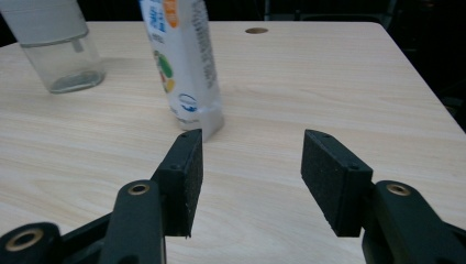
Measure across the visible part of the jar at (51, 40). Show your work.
Physical size ~ 7.9 cm
Endpoints: (24, 53), (85, 26)
Size in pixels = sqrt((85 - 24)**2 + (53 - 26)**2) = 67 px
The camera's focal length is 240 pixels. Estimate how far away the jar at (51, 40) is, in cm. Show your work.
Depth = focal length * physical size / size in pixels = 240 * 7.9 / 67 = 28.3 cm
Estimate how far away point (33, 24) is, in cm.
27.2
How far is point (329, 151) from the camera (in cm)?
8.0
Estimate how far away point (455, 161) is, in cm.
18.4
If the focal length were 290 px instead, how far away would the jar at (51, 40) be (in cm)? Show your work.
Depth = focal length * physical size / size in pixels = 290 * 7.9 / 67 = 34.2 cm
